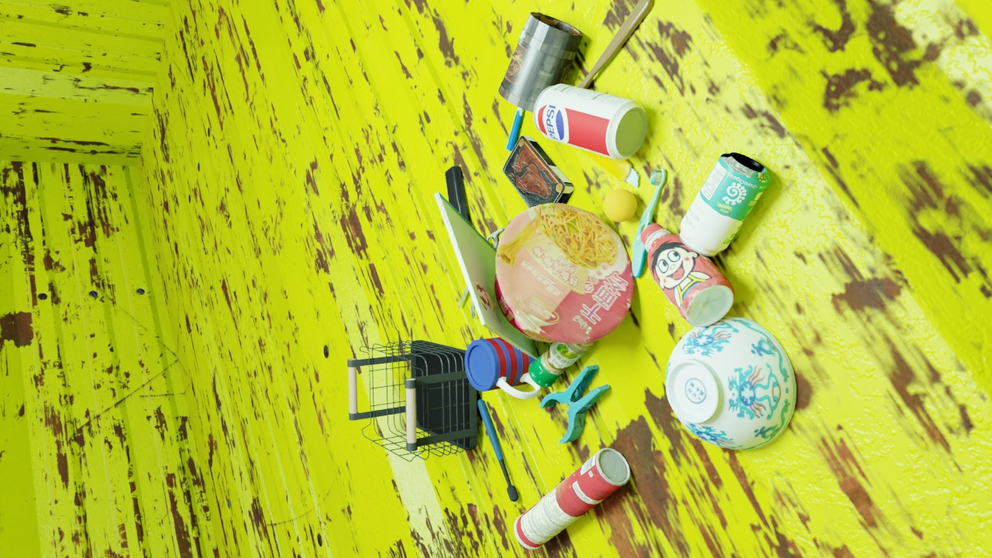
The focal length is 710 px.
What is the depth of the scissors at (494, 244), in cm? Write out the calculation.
Opposite edges: (505, 229), (470, 311)
True span across the view ≈ 14.0 cm
Span in the image = √((505 − 470)² + (311 − 229)²) = 89 px
Distance = focal length × true span / span in the image = 710 × 14.0 / 89 = 111.7 cm
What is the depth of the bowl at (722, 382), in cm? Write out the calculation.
Opposite edges: (664, 382), (796, 382)
True span across the view ≈ 13.8 cm
Span in the image = 796 − 664 = 132 px
Distance = focal length × true span / span in the image = 710 × 13.8 / 132 = 74.2 cm
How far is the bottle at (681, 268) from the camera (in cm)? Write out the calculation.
Opposite edges: (645, 227), (721, 319)
True span across the view ≈ 13.1 cm
Span in the image = √((721 − 645)² + (319 − 227)²) = 119 px
Distance = focal length × true span / span in the image = 710 × 13.1 / 119 = 78.2 cm
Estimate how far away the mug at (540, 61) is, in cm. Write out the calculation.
Opposite edges: (559, 20), (521, 109)
True span across the view ≈ 12.9 cm
Span in the image = √((559 − 521)² + (109 − 20)²) = 97 px
Distance = focal length × true span / span in the image = 710 × 12.9 / 97 = 94.4 cm
